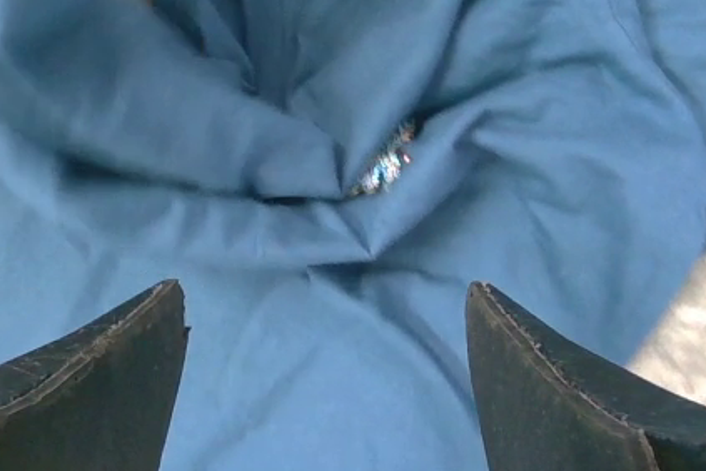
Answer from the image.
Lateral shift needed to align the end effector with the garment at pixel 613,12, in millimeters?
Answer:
Right: 99 mm
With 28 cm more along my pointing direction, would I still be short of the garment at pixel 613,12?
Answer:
Nope
